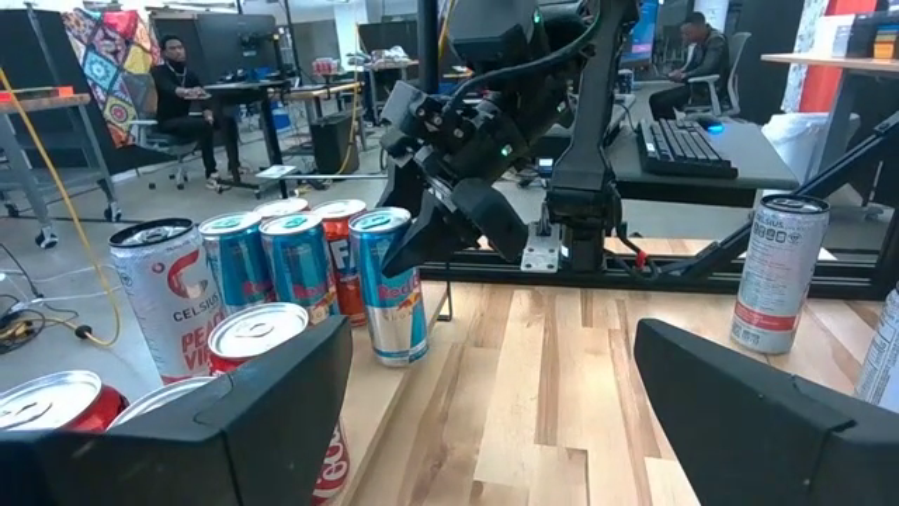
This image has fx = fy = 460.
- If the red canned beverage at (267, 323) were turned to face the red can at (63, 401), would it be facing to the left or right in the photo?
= left
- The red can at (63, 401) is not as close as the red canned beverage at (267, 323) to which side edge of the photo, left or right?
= right
